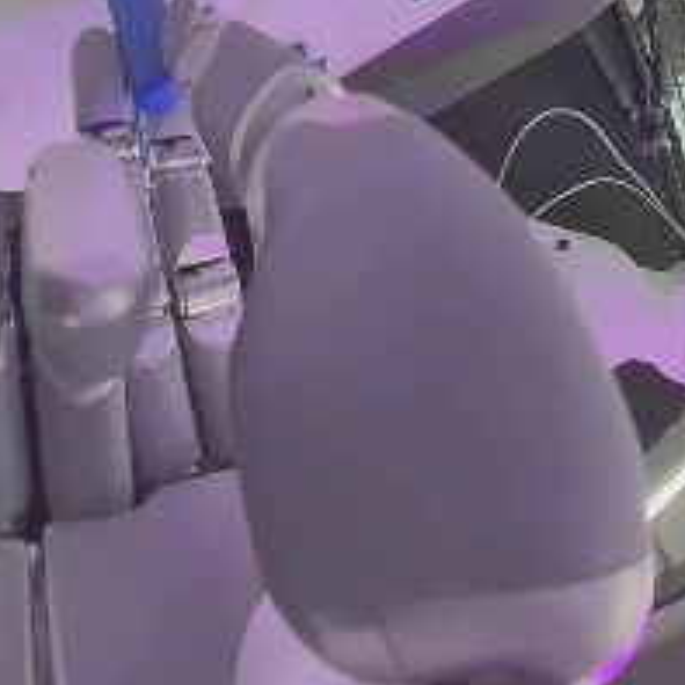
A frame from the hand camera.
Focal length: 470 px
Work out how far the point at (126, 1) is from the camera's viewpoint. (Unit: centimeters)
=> About 10.1 centimetres.
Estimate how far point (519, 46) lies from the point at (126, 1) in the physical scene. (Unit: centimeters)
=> Just about 57.8 centimetres.
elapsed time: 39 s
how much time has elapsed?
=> 39 s
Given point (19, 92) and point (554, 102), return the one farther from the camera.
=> Looks like point (554, 102).
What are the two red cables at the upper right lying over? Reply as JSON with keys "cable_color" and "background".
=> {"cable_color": "white, not red", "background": "dark surface"}
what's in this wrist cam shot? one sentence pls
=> A close-up of a grey robotic hand with jointed fingers under purplish light, with a blue object by the fingertips and white cables on a dark area to the right.
